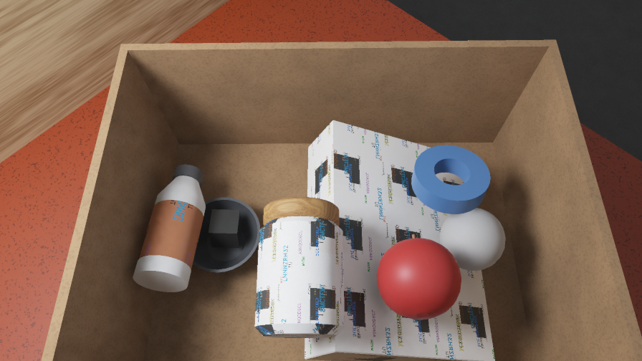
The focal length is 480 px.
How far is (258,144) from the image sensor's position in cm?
58.4

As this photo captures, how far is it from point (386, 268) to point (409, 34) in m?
0.412

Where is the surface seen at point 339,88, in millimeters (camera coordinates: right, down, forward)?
(19, -94, 486)

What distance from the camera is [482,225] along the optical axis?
405 millimetres

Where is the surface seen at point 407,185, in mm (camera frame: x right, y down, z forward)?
(84, 5, 460)

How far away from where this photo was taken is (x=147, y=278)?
1.421 ft

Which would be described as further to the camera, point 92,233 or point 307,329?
point 92,233

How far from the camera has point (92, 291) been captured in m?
0.371

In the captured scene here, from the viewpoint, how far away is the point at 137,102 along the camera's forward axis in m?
0.458

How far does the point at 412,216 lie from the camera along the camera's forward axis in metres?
0.447

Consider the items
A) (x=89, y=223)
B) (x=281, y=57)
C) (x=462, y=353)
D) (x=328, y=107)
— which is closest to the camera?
(x=89, y=223)

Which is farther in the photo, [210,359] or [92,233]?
[210,359]

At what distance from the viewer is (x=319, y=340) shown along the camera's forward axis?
0.384m

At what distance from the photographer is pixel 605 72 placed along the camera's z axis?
61.99 inches

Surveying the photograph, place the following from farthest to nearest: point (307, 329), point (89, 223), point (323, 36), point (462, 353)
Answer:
1. point (323, 36)
2. point (462, 353)
3. point (89, 223)
4. point (307, 329)

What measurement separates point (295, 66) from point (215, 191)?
7.32 inches

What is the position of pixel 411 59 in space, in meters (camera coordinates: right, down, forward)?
(0.085, -0.114, 0.447)

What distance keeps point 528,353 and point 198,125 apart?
426 mm

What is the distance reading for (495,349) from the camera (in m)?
0.473

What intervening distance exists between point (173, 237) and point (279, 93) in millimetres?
179

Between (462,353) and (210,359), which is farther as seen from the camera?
(210,359)

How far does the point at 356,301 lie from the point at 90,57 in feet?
1.464

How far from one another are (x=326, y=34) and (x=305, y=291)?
1.454 ft
